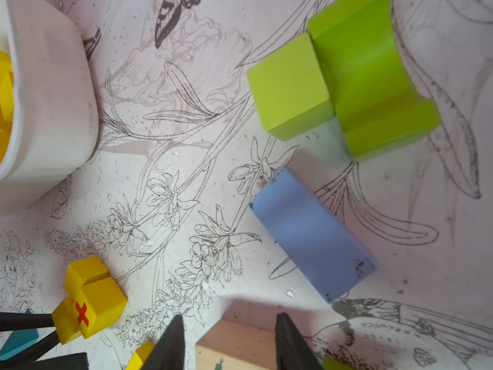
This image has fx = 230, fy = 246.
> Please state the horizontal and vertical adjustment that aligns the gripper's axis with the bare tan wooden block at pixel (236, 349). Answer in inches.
right by 0.1in, then down by 1.4in
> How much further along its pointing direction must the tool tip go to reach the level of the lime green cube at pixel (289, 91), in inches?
1.8in
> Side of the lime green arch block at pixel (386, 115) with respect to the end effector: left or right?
right
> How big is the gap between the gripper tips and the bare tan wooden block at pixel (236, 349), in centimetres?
3.9cm
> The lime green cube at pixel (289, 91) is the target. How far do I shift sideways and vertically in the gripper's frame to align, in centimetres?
right by 2.5cm, then up by 8.2cm
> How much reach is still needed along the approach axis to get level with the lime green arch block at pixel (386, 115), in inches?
1.0in
